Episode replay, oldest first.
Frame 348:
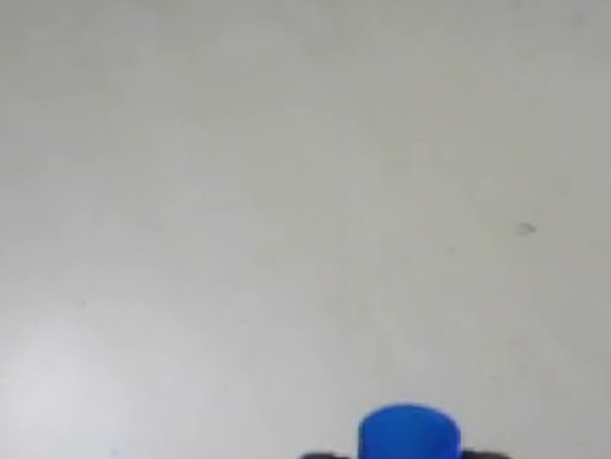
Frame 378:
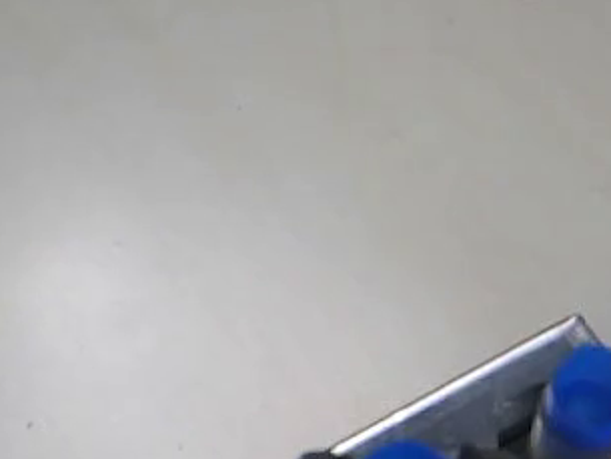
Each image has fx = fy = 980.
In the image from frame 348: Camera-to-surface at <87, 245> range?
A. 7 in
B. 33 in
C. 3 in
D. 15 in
D.
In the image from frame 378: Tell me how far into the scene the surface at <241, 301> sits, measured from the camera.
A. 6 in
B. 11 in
B.
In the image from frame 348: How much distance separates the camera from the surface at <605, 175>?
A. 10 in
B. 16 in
B.
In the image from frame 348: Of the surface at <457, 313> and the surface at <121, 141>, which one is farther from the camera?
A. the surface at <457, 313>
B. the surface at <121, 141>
B.
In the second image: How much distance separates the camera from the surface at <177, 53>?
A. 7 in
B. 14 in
B.
